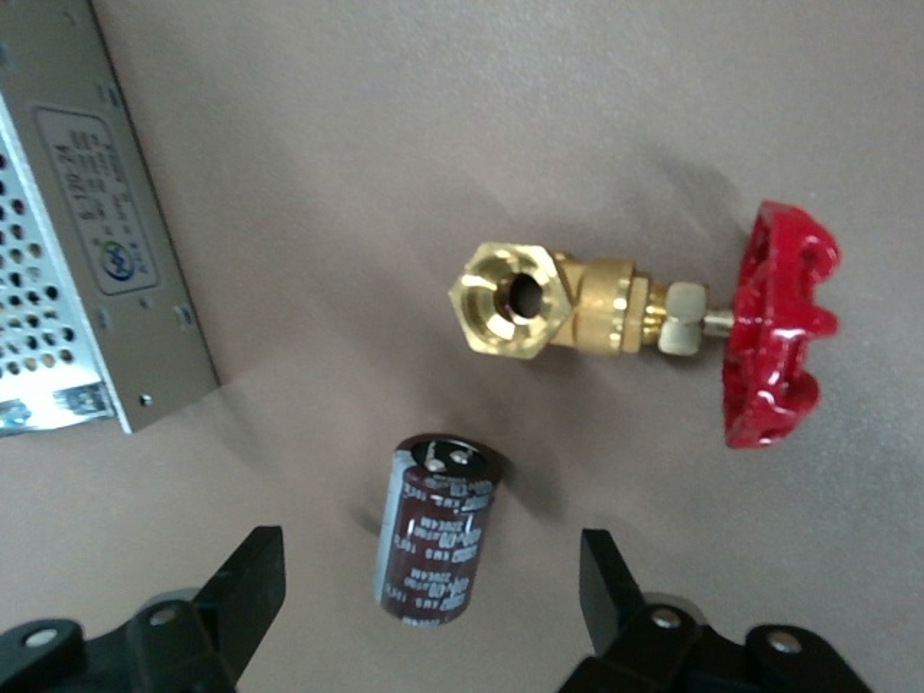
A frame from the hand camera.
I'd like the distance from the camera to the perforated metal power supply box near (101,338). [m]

0.140 m.

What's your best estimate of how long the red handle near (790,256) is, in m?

0.047 m.

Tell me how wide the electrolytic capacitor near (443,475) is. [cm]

2.8 cm.

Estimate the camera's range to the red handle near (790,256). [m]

0.101 m.

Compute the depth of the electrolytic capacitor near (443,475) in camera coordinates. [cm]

14.7 cm.

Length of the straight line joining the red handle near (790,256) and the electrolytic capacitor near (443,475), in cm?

9.4 cm.

